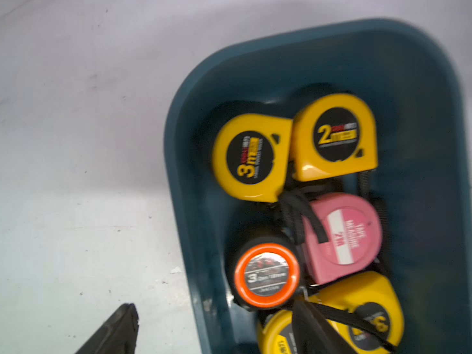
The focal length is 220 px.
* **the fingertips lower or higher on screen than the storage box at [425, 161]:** lower
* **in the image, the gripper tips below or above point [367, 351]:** above
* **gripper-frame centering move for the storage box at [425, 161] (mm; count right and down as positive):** +140, -40
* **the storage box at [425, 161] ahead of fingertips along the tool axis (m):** 0.07
